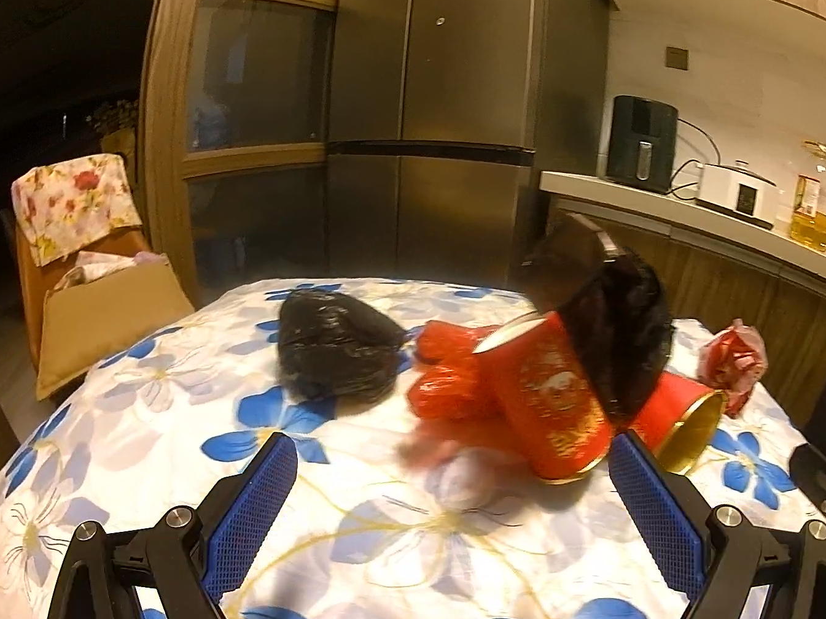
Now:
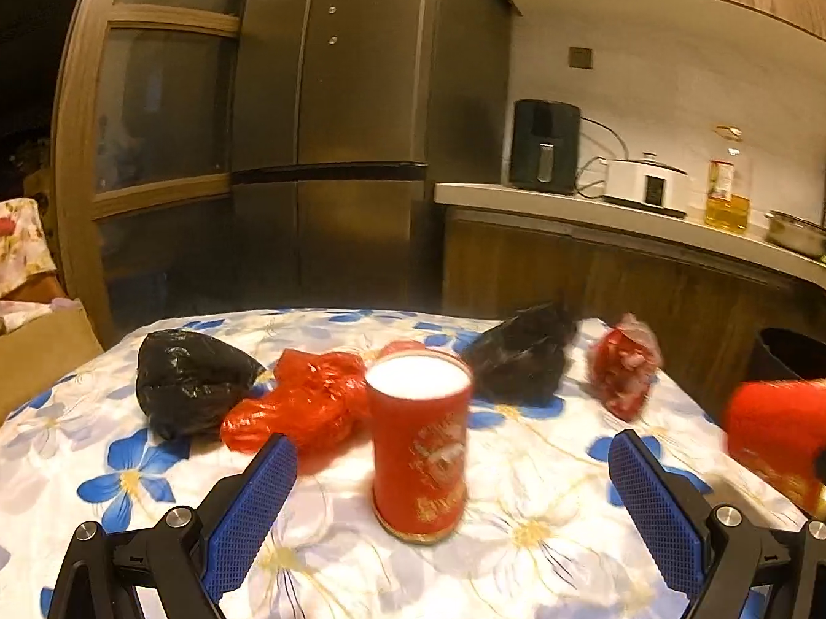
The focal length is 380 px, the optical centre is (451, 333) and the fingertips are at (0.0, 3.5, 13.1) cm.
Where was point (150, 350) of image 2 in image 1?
[298, 307]
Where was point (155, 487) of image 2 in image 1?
[305, 447]
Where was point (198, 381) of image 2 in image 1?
[357, 342]
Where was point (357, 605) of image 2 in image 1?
[526, 565]
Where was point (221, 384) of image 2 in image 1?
[378, 347]
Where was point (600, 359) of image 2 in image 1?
[713, 357]
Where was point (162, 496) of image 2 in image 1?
[312, 457]
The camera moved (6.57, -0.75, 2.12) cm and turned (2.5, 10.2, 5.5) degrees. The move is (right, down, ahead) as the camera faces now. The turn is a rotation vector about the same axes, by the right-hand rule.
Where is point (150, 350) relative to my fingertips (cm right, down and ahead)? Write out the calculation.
Same point in image 1: (298, 307)
Lens distortion: too large to triangulate
Depth by eye ≈ 21.4 cm
Right of the camera ≈ -22.2 cm
Down from the camera ≈ 1.3 cm
From the fingertips = (right, down, depth) - fingertips = (-22.2, 1.3, 21.4) - (0.0, 3.5, 13.1) = (-22.2, -2.2, 8.3) cm
Would closing now pinch that exact spot? no
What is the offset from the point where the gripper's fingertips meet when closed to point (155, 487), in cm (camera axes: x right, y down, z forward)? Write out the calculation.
Same point in image 1: (305, 447)
Lens distortion: too large to triangulate
Depth by eye ≈ 16.8 cm
Right of the camera ≈ -18.5 cm
Down from the camera ≈ 9.6 cm
From the fingertips = (right, down, depth) - fingertips = (-18.5, 9.6, 16.8) - (0.0, 3.5, 13.1) = (-18.5, 6.1, 3.7) cm
Would closing now pinch that exact spot? no
